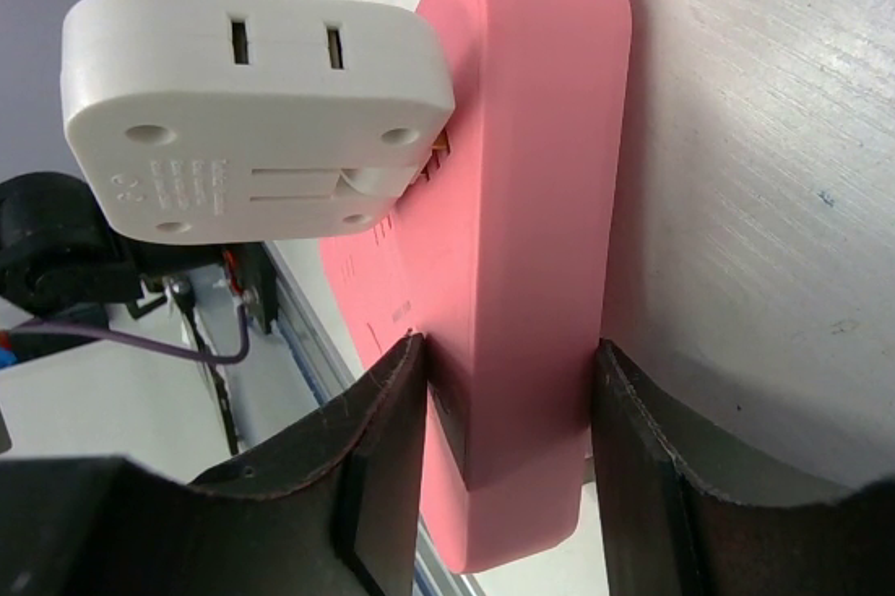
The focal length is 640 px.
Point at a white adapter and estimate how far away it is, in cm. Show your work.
Position in the image: (236, 116)
Opposite edges: (64, 113), (449, 113)
Apparent span = 449 - 64 = 385 px
Actual span ≈ 5.2 cm
Depth = focal length · actual span / apparent span = 640 · 5.2 / 385 = 8.6 cm
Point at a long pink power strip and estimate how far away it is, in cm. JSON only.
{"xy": [484, 262], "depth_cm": 11.7}
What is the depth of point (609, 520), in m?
0.113
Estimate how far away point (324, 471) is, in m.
0.073
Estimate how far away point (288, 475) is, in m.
0.072
